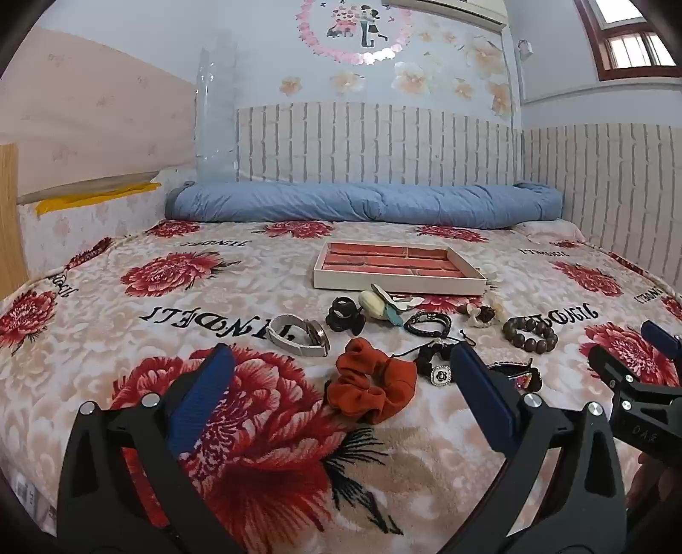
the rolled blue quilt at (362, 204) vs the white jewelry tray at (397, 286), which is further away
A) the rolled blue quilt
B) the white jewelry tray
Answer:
A
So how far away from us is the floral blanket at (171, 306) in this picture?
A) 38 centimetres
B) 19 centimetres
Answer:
A
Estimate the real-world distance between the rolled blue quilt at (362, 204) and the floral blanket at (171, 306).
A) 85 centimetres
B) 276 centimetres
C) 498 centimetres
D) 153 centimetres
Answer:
A
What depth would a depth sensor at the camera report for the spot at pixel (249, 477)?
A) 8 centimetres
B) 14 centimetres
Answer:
B
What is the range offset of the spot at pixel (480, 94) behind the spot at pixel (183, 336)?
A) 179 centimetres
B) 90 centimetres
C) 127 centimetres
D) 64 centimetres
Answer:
B
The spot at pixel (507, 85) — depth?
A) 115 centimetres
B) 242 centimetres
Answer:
A
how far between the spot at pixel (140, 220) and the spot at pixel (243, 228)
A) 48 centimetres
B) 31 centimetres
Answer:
A
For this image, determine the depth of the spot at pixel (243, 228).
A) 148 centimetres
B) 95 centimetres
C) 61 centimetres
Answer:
B
